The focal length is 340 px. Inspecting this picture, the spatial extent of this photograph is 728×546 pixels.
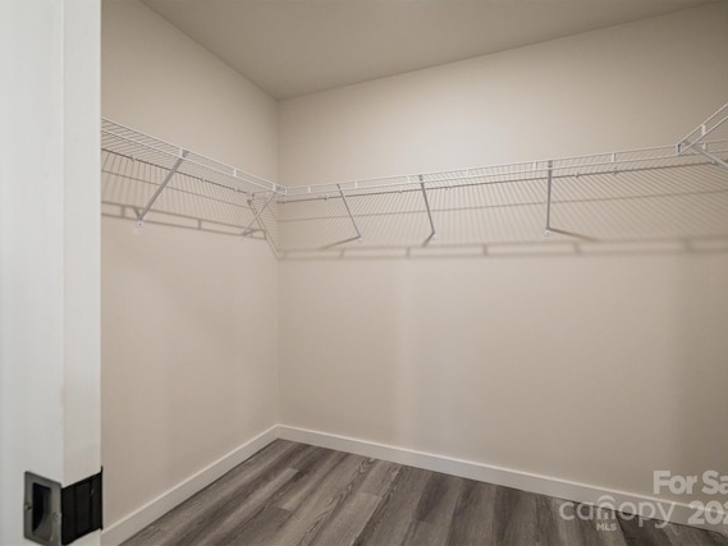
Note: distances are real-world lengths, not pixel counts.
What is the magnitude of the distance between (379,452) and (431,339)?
807 mm

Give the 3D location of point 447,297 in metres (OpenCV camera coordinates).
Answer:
(0.50, 0.14, 2.03)

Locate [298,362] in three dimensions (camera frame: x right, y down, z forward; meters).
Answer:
(-0.45, 0.63, 2.43)

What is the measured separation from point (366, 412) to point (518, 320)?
1.12 meters

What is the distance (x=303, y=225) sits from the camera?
2.42 m

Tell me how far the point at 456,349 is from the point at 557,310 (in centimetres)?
59

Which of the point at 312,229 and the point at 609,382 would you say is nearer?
the point at 609,382

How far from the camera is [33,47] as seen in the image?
0.45m

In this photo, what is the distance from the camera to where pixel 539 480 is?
1804mm

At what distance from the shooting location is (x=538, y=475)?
1.82 meters

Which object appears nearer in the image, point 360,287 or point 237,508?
point 237,508

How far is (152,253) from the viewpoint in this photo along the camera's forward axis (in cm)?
169

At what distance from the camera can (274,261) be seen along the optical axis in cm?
248

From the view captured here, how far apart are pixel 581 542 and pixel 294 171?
259cm

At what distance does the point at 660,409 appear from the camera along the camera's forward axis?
1.61 metres

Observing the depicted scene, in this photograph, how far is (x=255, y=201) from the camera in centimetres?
233

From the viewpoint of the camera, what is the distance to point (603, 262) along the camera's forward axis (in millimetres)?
1707

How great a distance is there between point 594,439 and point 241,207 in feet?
7.87

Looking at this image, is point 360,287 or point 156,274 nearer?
point 156,274

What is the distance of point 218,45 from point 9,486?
2.17m

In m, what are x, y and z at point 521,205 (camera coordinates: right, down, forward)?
(0.87, -0.37, 1.85)
